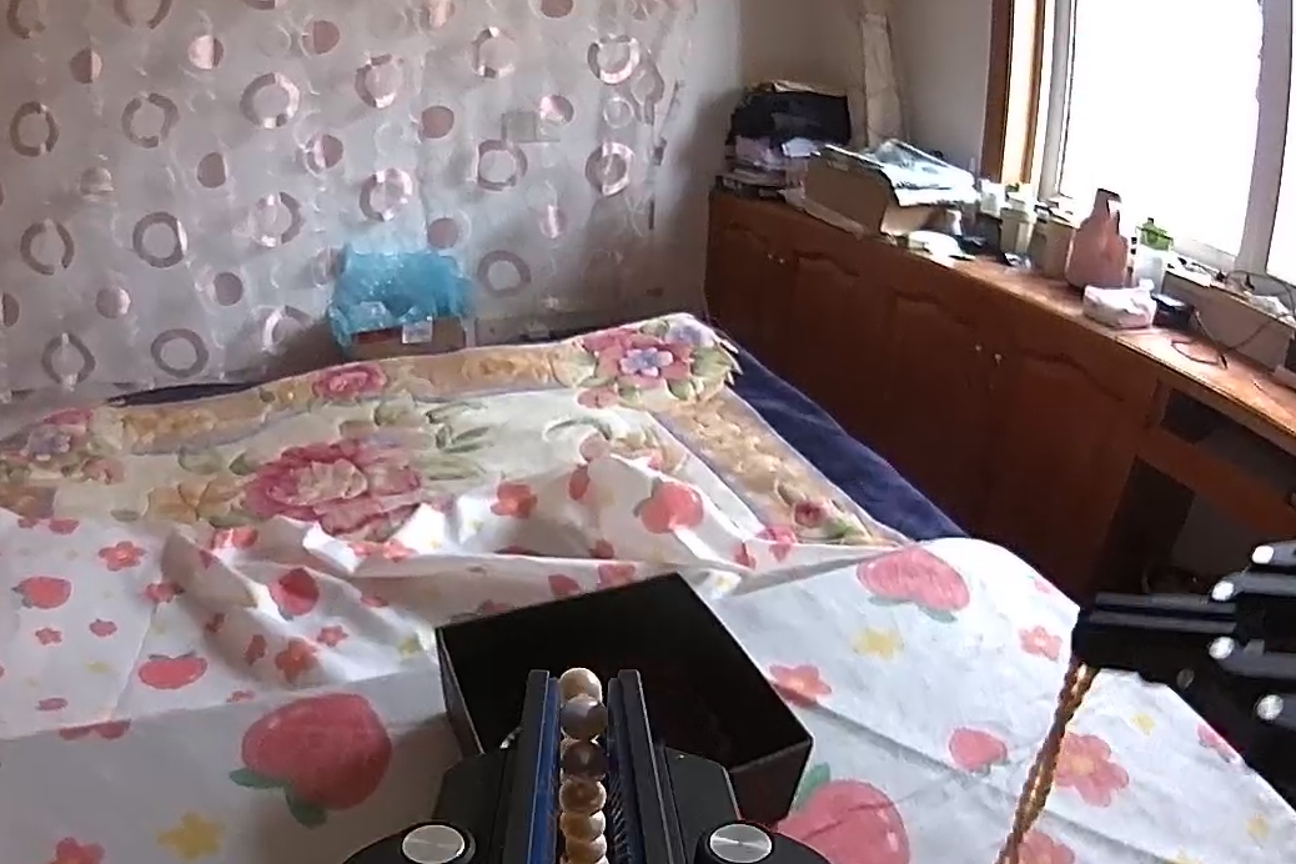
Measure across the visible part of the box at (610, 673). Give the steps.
Physical size ≈ 16.6 cm
Opposite edges: (439, 632), (796, 718)
Size in pixels = sqrt((796 - 439)^2 + (718 - 632)^2) = 367 px
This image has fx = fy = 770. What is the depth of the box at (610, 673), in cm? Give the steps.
Depth = focal length * physical size / size in pixels = 770 * 16.6 / 367 = 34.8 cm
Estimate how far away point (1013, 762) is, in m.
0.343
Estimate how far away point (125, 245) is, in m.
1.662
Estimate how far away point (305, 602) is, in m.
0.856
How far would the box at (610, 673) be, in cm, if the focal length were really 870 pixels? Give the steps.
Depth = focal length * physical size / size in pixels = 870 * 16.6 / 367 = 39.4 cm
